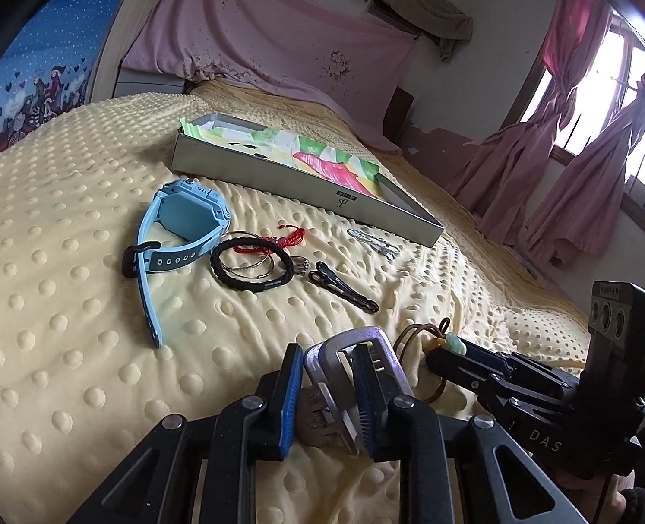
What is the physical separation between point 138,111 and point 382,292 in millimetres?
483

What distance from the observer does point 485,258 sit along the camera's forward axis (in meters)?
0.742

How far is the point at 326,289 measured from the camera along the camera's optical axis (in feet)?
0.618

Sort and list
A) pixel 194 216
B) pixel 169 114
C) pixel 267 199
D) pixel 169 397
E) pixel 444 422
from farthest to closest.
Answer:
pixel 169 114, pixel 267 199, pixel 194 216, pixel 169 397, pixel 444 422

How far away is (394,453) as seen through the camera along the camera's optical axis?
60 mm

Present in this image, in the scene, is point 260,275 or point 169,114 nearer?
point 260,275

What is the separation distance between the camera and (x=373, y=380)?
90 mm

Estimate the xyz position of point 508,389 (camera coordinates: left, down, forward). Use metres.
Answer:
(-0.101, 0.066, 0.105)

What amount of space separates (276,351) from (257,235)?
10.7 centimetres

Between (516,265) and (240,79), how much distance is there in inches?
60.66

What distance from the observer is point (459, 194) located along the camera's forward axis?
3.839 feet

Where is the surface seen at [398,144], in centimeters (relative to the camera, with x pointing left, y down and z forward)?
(-57.8, -91.7, 185.6)

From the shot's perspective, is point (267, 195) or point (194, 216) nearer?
point (194, 216)

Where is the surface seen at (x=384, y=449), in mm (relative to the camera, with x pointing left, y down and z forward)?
(-17, 53, 60)

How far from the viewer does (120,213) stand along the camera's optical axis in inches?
5.55

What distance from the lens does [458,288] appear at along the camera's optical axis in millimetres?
292

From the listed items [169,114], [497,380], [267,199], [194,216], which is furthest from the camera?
[169,114]

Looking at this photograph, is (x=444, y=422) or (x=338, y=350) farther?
(x=338, y=350)

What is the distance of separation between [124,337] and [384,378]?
0.119 m

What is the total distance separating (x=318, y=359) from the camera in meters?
0.109

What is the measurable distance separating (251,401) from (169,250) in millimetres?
98

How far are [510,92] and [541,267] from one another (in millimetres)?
1005

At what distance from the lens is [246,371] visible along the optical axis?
0.115 m
